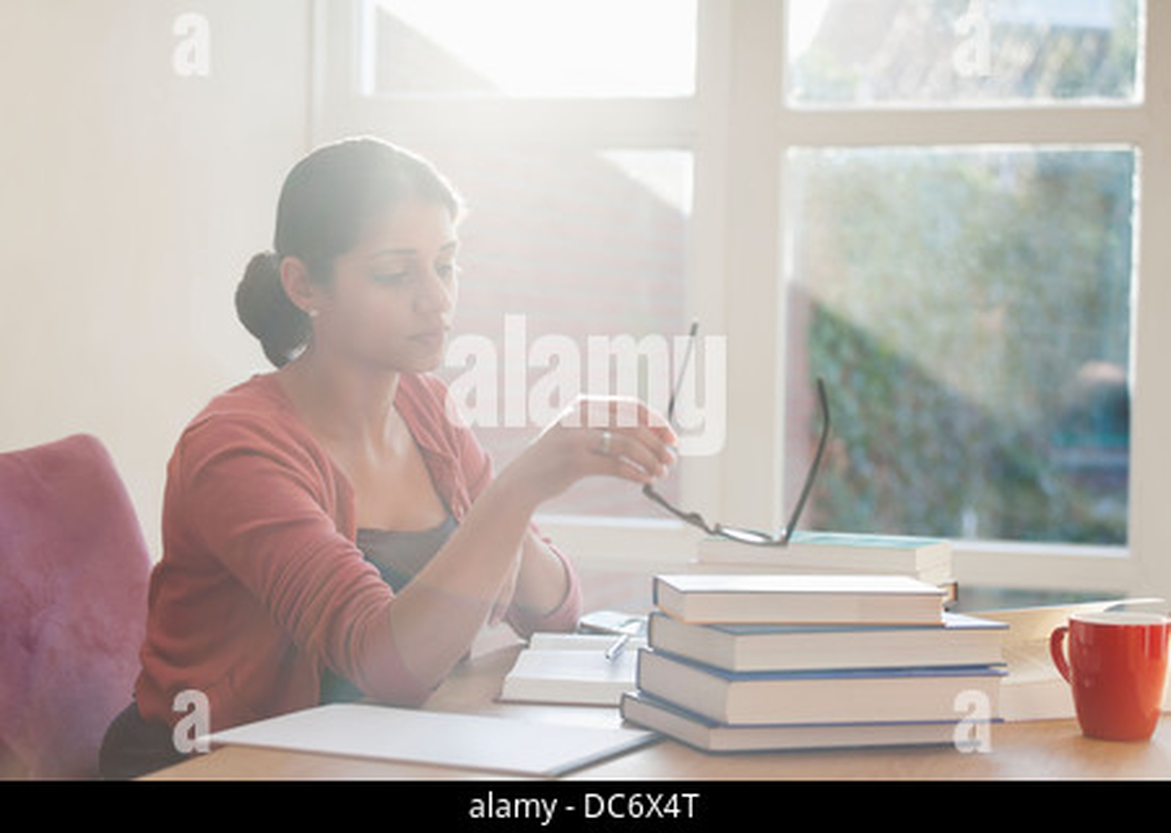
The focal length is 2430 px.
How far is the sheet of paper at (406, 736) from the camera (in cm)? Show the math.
Opposite edges: (208, 736), (656, 742)
True size ≈ 31.6 cm
Apparent size = √((656 - 208)² + (742 - 736)²) = 448 px
Distance from the camera = focal length · true size / apparent size = 2430 · 31.6 / 448 = 171.4 cm
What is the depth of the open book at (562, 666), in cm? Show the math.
Opposite edges: (504, 678), (635, 683)
True size ≈ 10.4 cm
Apparent size = √((635 - 504)² + (683 - 678)²) = 131 px
Distance from the camera = focal length · true size / apparent size = 2430 · 10.4 / 131 = 192.9 cm
